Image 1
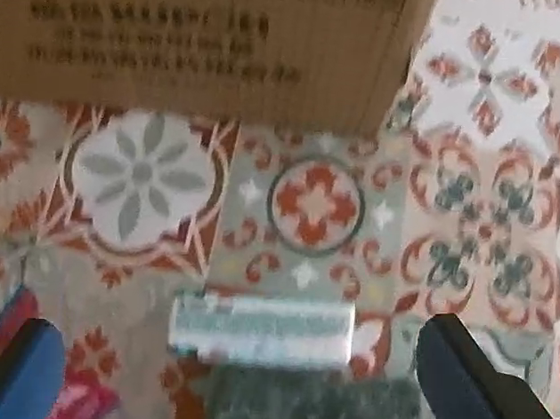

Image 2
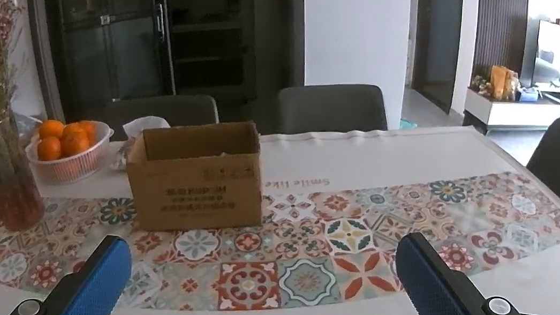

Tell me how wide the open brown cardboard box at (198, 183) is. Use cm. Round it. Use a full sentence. From the image, the width of the open brown cardboard box at (198, 183) is estimated at 23 centimetres.
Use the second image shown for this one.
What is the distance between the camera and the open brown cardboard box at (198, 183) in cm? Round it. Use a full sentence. The image puts the open brown cardboard box at (198, 183) at a depth of 56 centimetres.
